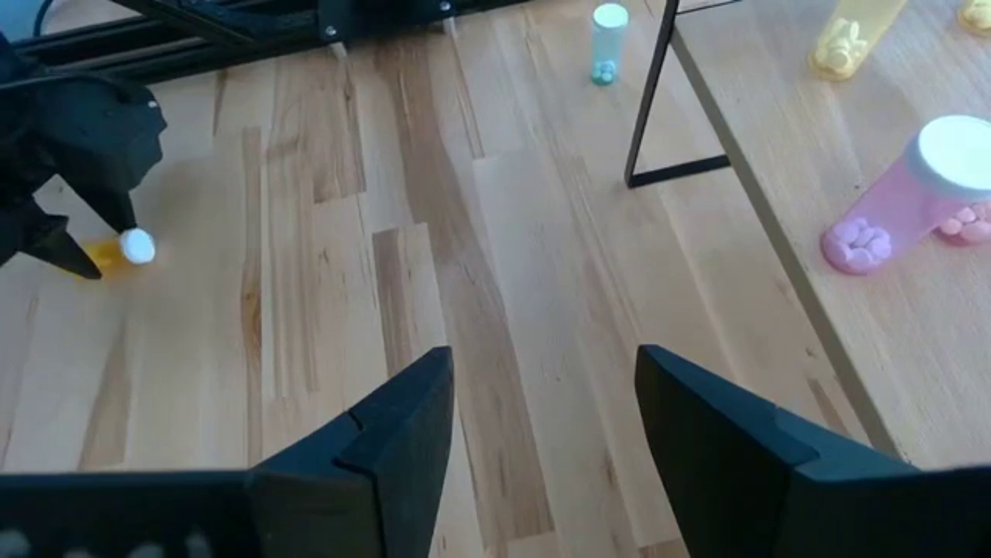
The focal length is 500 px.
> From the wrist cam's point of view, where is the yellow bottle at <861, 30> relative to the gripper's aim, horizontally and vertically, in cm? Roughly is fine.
right by 14cm, up by 8cm
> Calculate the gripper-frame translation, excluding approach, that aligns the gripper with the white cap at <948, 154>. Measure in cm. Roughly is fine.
right by 11cm, up by 4cm
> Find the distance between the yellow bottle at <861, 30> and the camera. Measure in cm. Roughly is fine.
about 21cm
